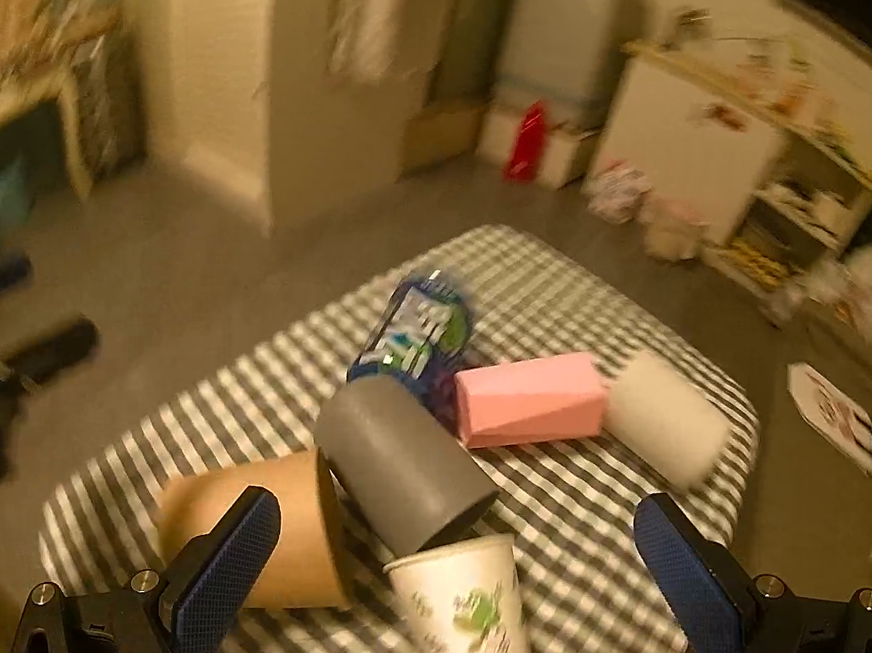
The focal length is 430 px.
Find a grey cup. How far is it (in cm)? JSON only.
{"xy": [411, 479], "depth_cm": 20.9}
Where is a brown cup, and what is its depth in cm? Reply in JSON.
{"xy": [307, 567], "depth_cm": 16.8}
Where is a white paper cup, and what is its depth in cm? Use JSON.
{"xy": [457, 592], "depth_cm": 17.7}
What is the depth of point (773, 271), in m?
1.54
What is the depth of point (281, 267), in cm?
114.5
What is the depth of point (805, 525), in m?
0.53
